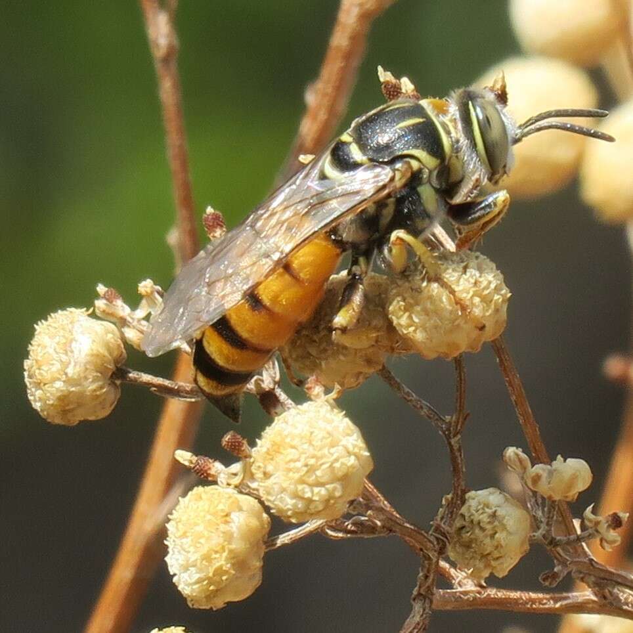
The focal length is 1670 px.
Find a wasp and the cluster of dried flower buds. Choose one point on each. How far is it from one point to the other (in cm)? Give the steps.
Wasp: at (339, 220), depth ≈ 4.9 cm
Cluster of dried flower buds: at (404, 320), depth ≈ 4.8 cm
Offset in the image plane ≈ 0.3 cm
Depth offset = 4.9 - 4.8 = 0.1 cm
Total distance = √(offset in the image plane² + depth offset²) = √(0.3² + 0.1²) = 0.3 cm
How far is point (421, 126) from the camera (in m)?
0.051
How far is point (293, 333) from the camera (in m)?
0.050
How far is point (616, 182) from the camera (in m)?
0.059
